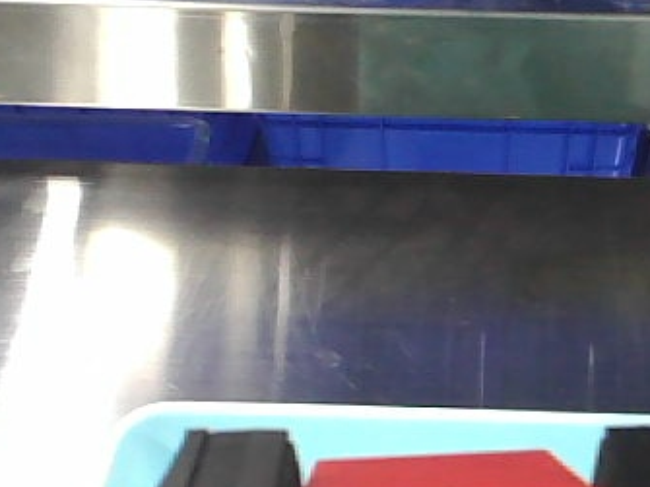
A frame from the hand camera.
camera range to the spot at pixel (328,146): 105.3 cm
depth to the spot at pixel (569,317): 43.9 cm
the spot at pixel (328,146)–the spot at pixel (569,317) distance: 64.0 cm
